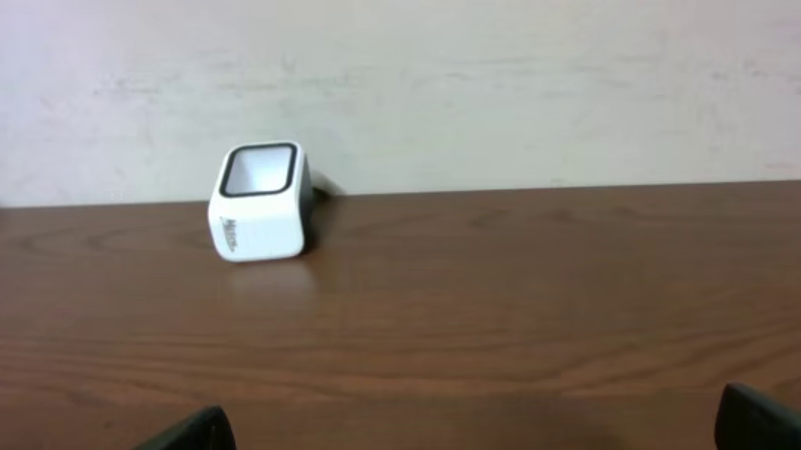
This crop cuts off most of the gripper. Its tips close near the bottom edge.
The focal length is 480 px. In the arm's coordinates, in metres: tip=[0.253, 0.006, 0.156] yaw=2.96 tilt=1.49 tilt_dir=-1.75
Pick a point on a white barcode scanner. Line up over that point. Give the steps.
White barcode scanner: at (261, 202)
Going straight down, the gripper lands: below the picture
Offset right in the picture ≈ -0.199 m
Offset up in the picture ≈ 0.364 m
Picture right, in the arm's axes = (cos(yaw), sin(yaw)) = (cos(2.96), sin(2.96)) = (-0.984, 0.181)
Picture up, in the arm's axes = (-sin(yaw), cos(yaw)) = (-0.181, -0.984)
Move = offset right × picture right + offset up × picture up = -0.199 × (-0.984, 0.181) + 0.364 × (-0.181, -0.984) = (0.130, -0.394) m
Target = tip + move = (0.253, 0.006) + (0.130, -0.394) = (0.383, -0.388) m
Length of the move = √(0.130² + (-0.394)²) = 0.415 m
Already lined up (within 0.02 m)? 0.415 ≥ 0.02, so no
